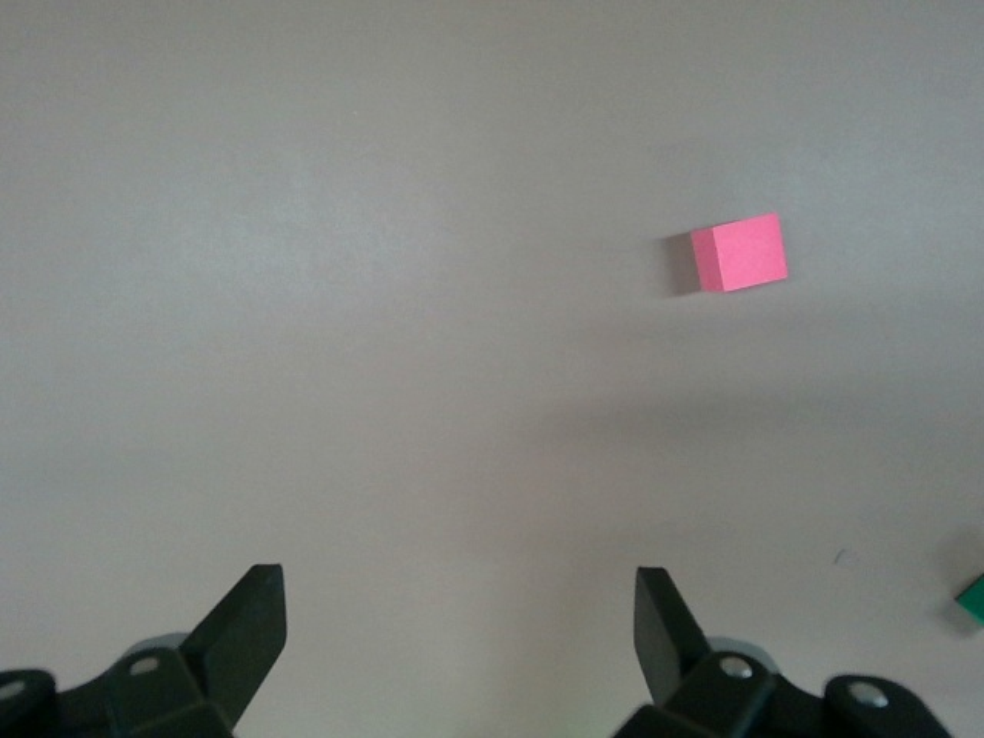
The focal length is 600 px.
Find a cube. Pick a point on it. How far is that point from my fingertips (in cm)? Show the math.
Where the fingertips would meet: at (459, 600), depth ≈ 16.4 cm
Cube: at (740, 254), depth ≈ 52.7 cm
Ahead = object depth − fingertip depth = 52.7 − 16.4 = 36.3 cm
Right of the fingertips ≈ 22.7 cm
Down from the fingertips ≈ -17.0 cm
Total distance = √(ahead² + right² + down²) = √(36.3² + 22.7² + (-17.0)²) = 46.1 cm
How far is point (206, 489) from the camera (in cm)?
62.6
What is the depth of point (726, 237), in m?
0.526
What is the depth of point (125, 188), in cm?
57.3
